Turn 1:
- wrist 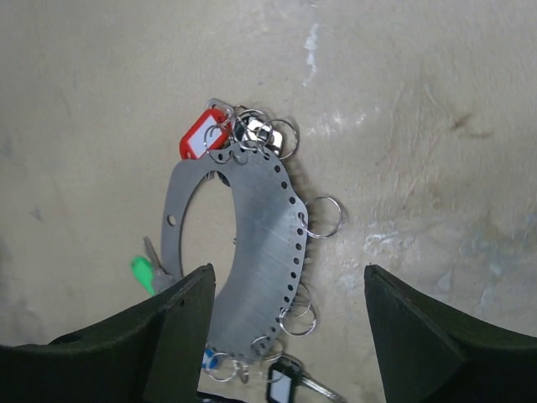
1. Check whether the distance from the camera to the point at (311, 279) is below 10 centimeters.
nope
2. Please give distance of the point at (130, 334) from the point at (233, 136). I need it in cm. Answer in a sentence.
Measured in 3D, the distance from the point at (130, 334) to the point at (233, 136) is 15.7 centimeters.
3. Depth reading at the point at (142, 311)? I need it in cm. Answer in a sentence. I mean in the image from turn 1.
Looking through the camera, the point at (142, 311) is about 10.2 centimeters away.
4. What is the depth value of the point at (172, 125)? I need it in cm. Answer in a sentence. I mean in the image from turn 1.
The camera depth at the point at (172, 125) is 25.2 centimeters.
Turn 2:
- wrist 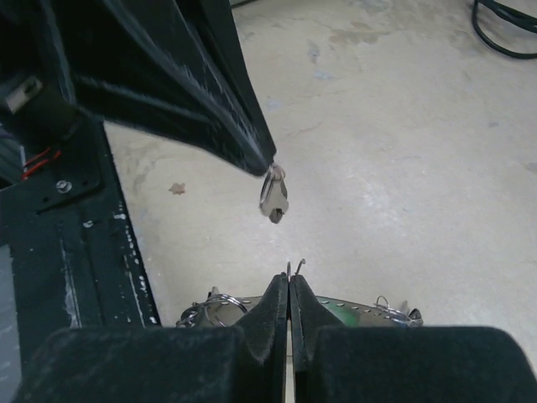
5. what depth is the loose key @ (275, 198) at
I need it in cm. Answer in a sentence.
Along the camera's viewing axis, the loose key @ (275, 198) is 18.1 centimeters out.
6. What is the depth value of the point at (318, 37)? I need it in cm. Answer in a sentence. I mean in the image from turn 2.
From the look of it, the point at (318, 37) is 44.7 centimeters from the camera.
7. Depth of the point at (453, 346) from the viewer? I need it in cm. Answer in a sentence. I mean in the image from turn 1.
Measured from the camera, the point at (453, 346) is 6.7 centimeters away.
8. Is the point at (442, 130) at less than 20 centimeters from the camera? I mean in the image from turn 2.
nope
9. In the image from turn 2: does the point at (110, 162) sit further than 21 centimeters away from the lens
yep
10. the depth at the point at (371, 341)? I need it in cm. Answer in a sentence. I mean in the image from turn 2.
The point at (371, 341) sits 3.3 centimeters from the camera.
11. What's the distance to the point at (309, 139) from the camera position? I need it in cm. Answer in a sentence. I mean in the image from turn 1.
The estimated depth of the point at (309, 139) from the camera is 19.9 centimeters.
